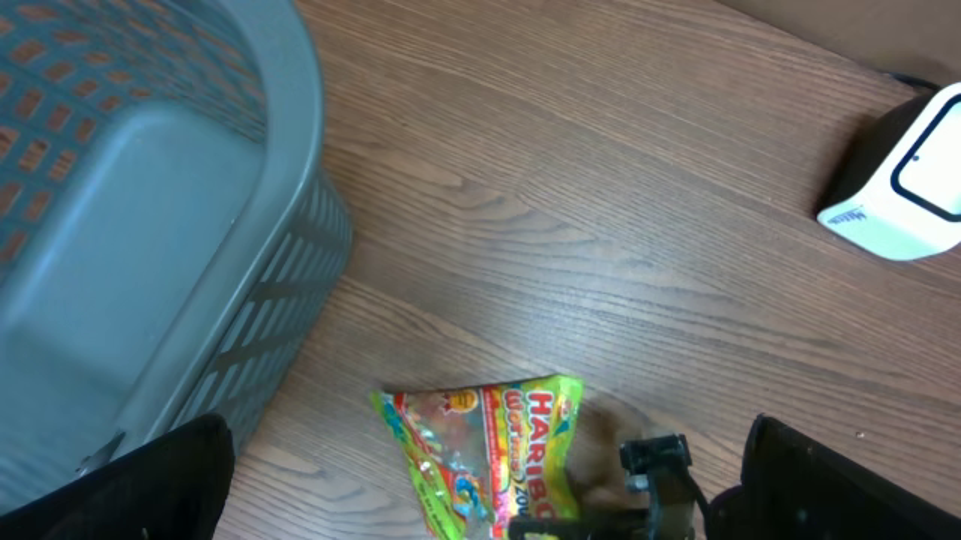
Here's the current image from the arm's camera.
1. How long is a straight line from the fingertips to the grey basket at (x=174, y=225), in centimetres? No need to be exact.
44
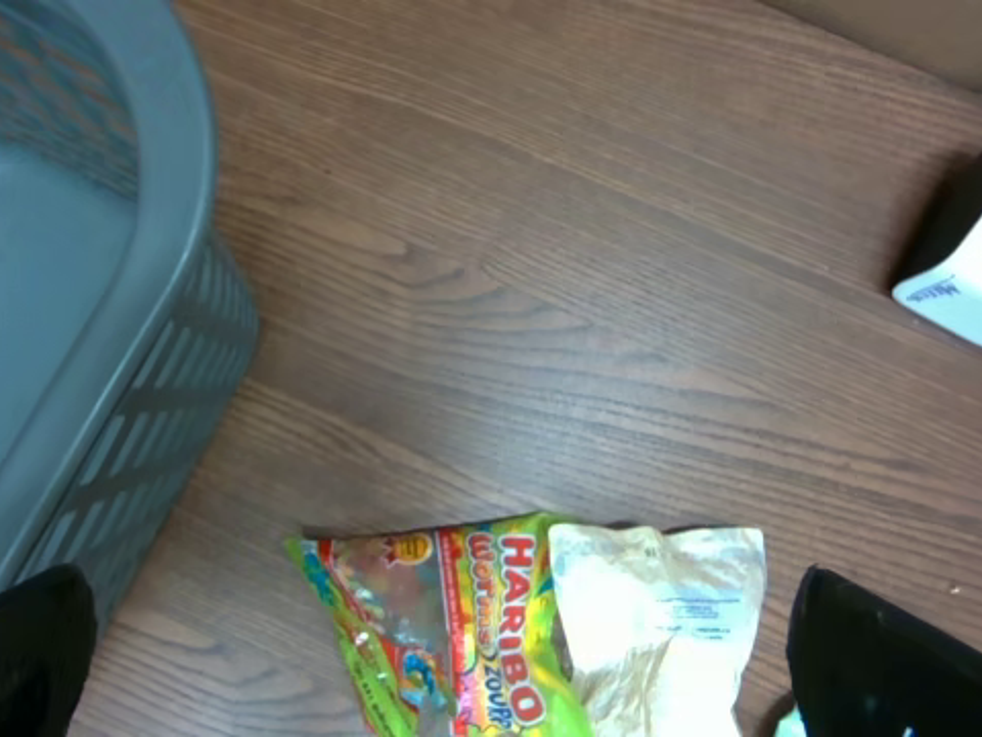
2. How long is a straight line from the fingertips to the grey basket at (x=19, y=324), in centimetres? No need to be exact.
44
